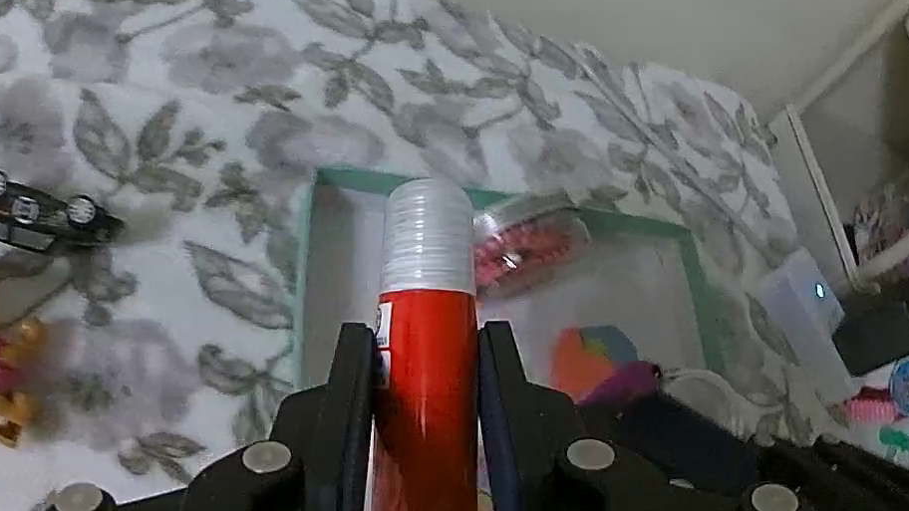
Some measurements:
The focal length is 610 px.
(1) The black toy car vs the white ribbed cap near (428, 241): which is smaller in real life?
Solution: The white ribbed cap
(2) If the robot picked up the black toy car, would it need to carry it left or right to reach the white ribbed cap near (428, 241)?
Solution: Right
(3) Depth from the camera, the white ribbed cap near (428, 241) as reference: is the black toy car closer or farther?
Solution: Farther
